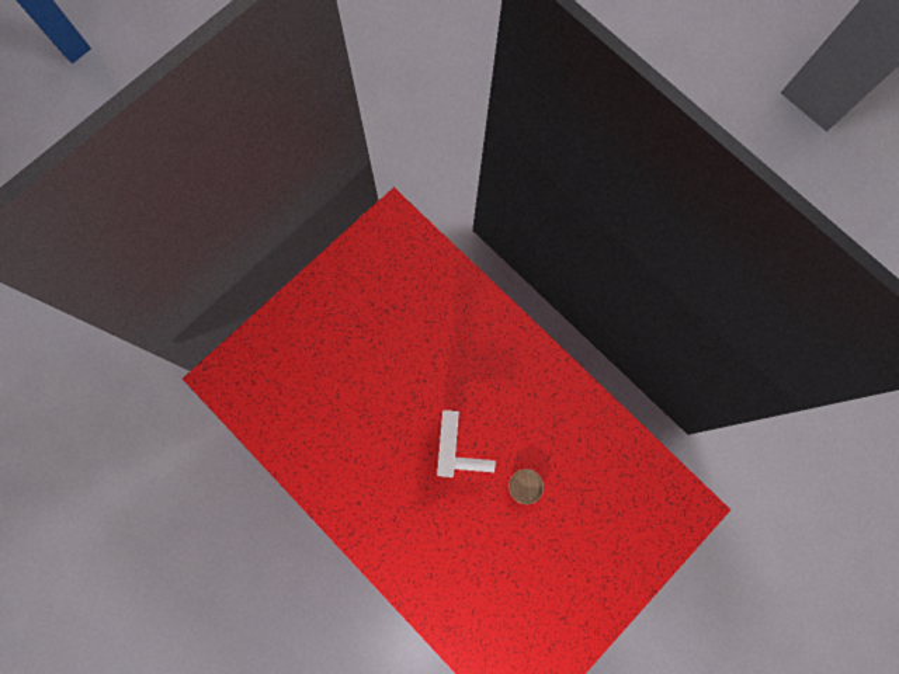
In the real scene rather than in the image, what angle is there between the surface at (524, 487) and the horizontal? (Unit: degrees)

0°.

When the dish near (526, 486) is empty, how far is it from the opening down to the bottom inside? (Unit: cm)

1.4 cm.

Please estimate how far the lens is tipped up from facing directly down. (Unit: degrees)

12°.

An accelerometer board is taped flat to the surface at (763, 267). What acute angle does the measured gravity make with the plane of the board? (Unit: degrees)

0°.

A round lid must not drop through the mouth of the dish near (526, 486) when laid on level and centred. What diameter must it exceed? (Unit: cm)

5.6 cm.

